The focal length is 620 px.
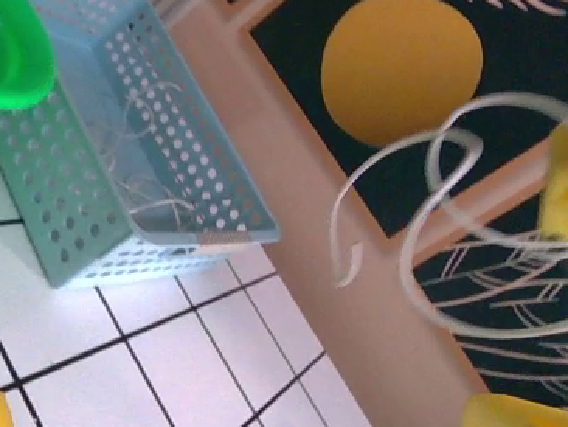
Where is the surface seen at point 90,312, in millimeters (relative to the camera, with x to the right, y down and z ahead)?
(-131, 67, 406)

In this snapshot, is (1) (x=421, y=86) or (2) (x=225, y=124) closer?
(1) (x=421, y=86)

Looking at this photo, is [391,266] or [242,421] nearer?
[242,421]

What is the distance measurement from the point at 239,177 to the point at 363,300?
10.26 inches

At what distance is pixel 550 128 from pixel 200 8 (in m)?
0.44

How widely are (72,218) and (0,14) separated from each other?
0.13m

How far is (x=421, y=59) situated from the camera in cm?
69.5

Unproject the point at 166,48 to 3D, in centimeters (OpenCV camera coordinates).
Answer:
(-11.3, -15.9, 58.1)

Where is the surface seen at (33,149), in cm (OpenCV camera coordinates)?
(-16.5, -4.2, 39.0)

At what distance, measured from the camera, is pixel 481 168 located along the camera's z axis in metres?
0.68

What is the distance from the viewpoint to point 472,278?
0.69 metres

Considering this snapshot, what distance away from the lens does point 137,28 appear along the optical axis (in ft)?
1.95

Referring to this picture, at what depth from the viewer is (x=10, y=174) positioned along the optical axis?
39.9cm

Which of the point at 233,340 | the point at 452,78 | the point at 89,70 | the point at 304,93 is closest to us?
the point at 233,340

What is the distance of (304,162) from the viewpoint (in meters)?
0.75

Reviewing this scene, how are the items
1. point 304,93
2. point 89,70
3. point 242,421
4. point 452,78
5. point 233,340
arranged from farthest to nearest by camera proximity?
point 304,93 → point 452,78 → point 89,70 → point 233,340 → point 242,421

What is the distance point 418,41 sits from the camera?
2.282 feet

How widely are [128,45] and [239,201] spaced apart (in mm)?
200

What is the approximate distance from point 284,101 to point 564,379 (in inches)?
16.98

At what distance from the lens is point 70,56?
572mm

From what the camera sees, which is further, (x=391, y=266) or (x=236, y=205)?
(x=391, y=266)

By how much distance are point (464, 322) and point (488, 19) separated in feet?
1.07

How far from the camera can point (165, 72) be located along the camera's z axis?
22.88 inches
